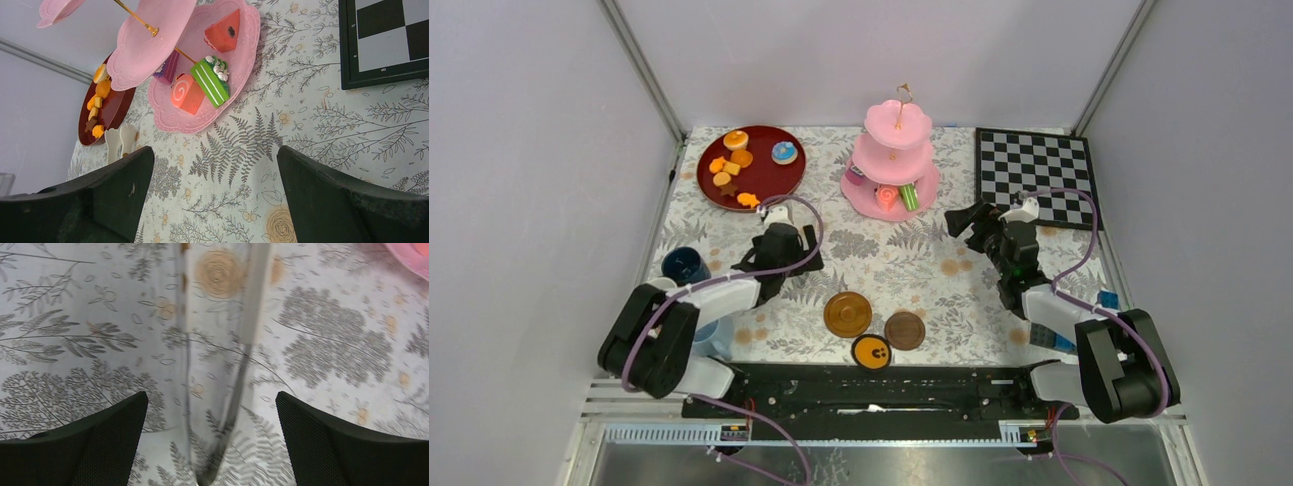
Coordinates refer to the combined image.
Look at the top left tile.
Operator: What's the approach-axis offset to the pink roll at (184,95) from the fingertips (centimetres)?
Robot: 17.4
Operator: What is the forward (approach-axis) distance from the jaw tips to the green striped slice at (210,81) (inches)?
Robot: 6.7
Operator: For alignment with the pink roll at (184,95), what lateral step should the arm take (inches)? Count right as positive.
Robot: -2.0
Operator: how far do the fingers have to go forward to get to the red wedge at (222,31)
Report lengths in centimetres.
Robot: 24.2
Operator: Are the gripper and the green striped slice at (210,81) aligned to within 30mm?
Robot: No.
